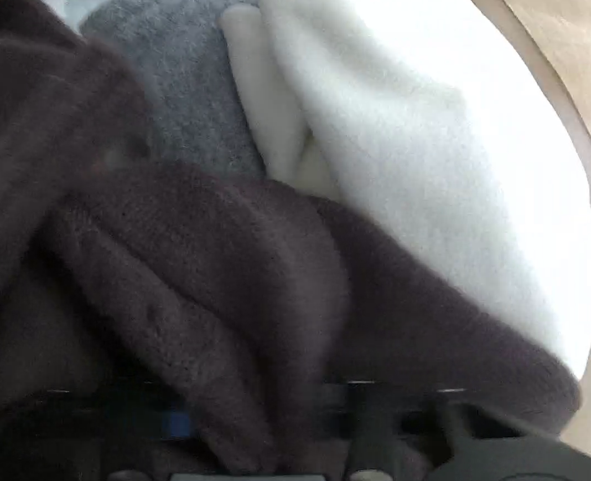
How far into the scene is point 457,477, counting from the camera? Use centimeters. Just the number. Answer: 6.4
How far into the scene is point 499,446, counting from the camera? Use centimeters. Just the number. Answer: 7.1
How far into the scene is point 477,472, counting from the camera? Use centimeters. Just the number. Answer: 6.4
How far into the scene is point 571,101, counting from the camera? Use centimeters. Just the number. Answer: 42.7
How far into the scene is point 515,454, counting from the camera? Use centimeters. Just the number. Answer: 6.8
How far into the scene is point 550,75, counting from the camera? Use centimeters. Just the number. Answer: 43.8
